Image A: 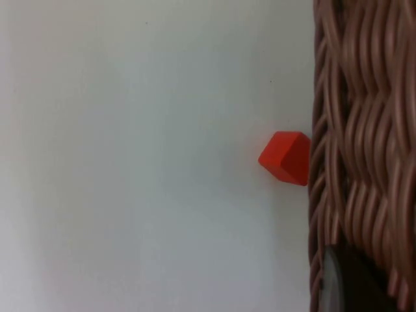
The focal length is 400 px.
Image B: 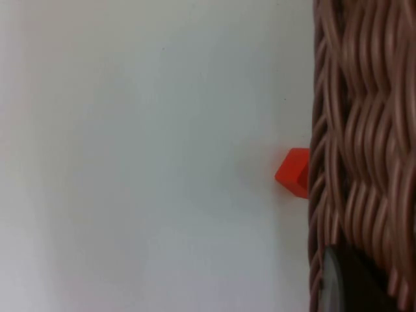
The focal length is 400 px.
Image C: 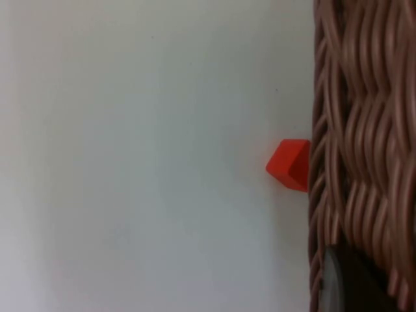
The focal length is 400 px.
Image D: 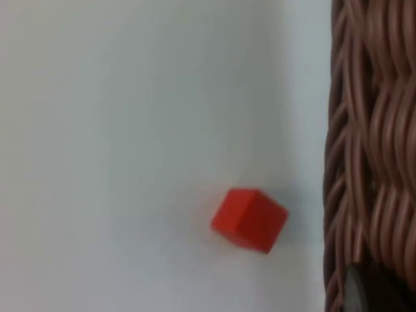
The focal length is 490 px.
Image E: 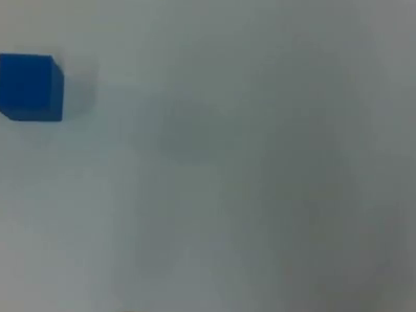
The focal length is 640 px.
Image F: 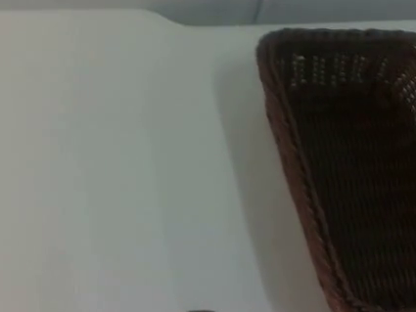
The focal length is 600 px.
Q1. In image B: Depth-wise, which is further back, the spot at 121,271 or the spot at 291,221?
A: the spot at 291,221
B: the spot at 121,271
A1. A

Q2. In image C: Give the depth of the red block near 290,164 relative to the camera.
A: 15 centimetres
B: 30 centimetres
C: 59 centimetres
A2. B

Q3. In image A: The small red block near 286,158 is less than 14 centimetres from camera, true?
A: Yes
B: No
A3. B

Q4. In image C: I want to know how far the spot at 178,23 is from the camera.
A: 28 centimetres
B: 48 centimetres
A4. A

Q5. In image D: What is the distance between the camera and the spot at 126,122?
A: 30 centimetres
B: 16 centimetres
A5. A

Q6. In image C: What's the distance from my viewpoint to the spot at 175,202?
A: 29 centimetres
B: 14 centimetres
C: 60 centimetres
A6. A

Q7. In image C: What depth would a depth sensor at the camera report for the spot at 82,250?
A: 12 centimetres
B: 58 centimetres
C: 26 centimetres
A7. C

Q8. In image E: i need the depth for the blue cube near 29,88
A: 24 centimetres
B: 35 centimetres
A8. B

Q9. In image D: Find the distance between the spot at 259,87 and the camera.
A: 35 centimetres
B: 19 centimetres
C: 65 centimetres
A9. A

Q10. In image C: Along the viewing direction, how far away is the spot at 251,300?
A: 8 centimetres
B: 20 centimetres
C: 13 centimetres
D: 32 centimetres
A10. D

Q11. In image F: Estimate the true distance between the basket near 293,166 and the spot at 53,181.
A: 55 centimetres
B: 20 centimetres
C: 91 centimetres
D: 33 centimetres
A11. B

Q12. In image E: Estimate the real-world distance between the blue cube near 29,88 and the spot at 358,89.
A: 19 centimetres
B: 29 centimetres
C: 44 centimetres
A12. A

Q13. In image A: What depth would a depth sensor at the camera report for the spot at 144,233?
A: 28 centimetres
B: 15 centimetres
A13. A

